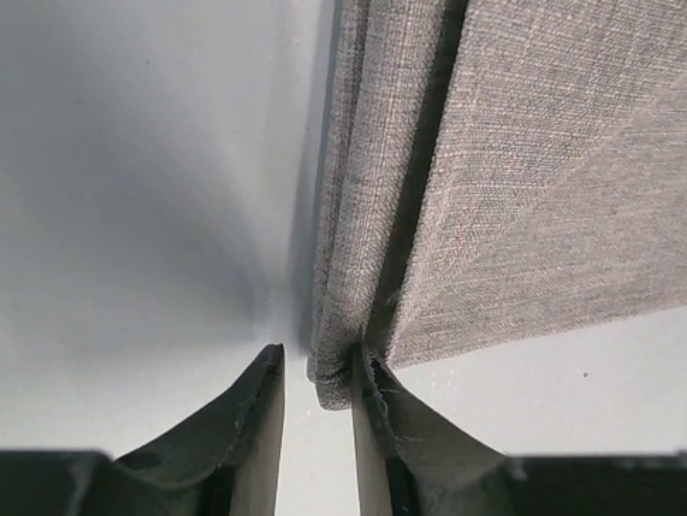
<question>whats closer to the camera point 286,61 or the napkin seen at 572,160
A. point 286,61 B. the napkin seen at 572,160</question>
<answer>A</answer>
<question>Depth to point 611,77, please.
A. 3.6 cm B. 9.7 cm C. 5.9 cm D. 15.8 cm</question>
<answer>D</answer>
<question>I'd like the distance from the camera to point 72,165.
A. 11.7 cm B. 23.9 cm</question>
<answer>A</answer>
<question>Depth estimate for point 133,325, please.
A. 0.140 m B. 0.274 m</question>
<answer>A</answer>
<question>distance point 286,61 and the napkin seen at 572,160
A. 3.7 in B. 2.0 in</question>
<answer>A</answer>
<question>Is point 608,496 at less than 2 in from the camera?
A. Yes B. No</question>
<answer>A</answer>
